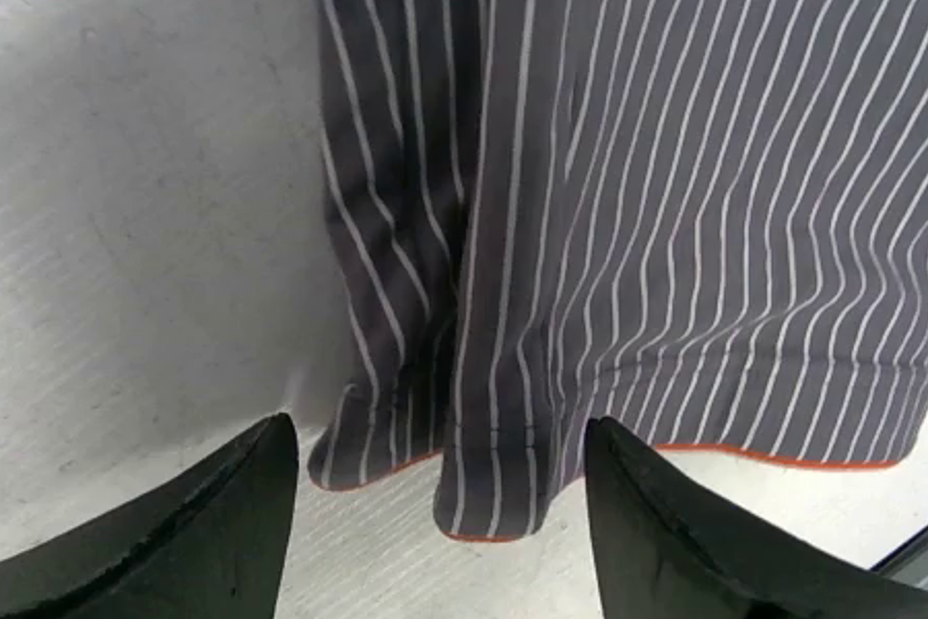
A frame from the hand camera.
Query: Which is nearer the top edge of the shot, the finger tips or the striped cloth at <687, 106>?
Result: the striped cloth at <687, 106>
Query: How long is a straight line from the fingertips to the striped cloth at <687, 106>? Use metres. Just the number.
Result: 0.083
